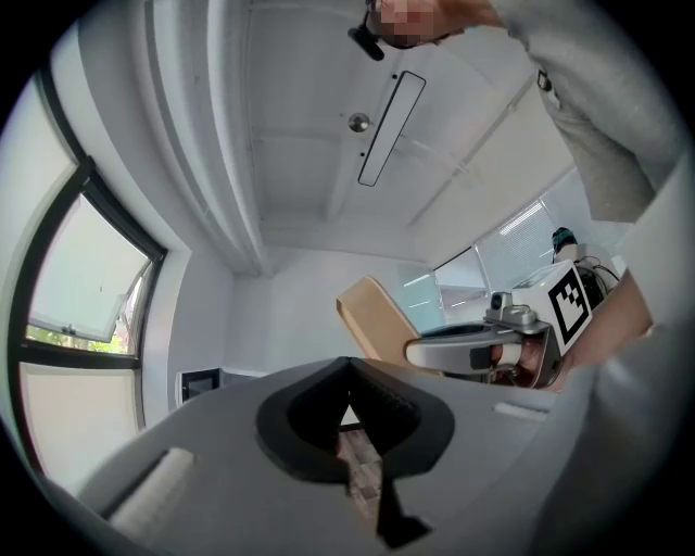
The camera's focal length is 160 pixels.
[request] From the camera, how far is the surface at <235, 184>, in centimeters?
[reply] 79.2 cm.
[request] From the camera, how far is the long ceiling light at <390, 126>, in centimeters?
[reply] 115.5 cm.
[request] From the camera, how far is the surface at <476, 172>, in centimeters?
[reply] 181.8 cm.
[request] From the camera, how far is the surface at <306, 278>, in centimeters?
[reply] 223.1 cm.
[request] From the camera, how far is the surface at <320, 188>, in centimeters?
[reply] 240.6 cm.
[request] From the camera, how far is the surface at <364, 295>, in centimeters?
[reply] 17.1 cm.
